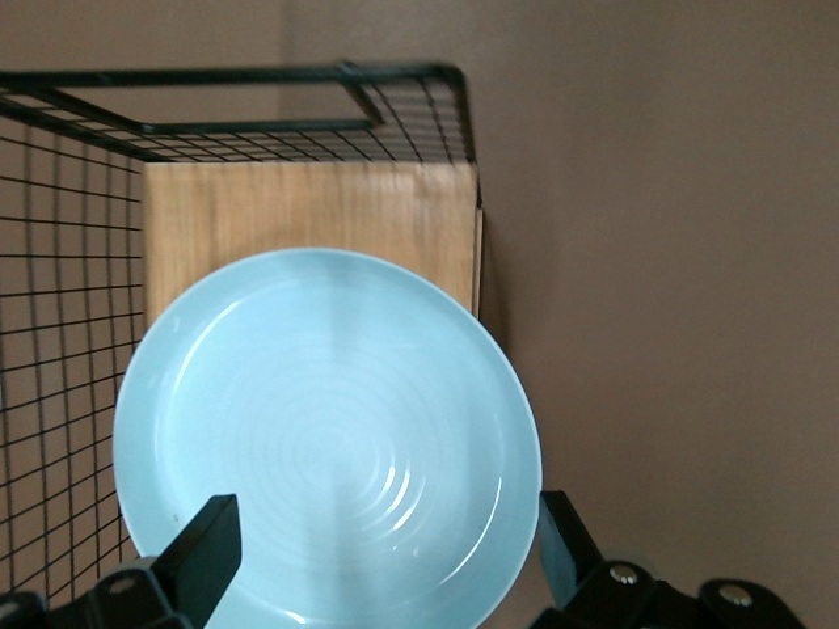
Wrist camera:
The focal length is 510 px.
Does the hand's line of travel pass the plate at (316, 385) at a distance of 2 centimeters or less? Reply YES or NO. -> NO.
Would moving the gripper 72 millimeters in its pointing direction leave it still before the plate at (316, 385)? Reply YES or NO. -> NO.
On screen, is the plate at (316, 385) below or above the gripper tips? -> Above.
